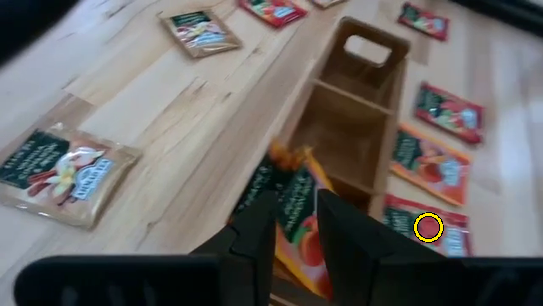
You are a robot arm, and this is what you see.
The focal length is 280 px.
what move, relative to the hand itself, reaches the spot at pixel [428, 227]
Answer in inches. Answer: right: 4.5 inches, down: 2.9 inches, forward: 3.5 inches
